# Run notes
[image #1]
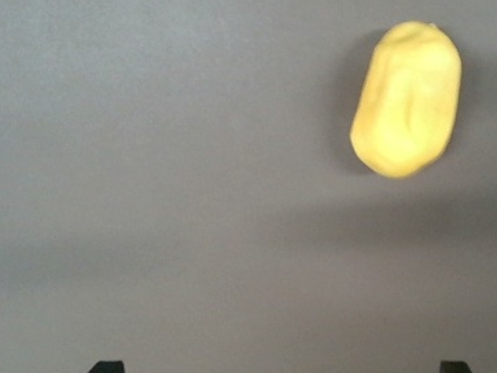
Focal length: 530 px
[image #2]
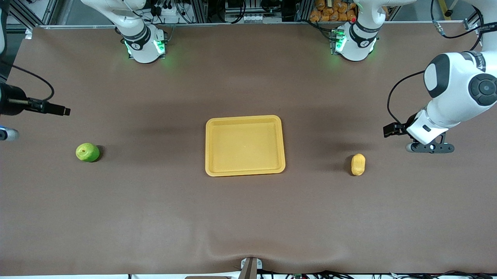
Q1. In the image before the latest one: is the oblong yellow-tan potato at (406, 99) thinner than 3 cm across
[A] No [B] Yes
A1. [A]

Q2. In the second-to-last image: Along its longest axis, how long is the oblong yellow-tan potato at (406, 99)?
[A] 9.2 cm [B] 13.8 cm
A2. [A]

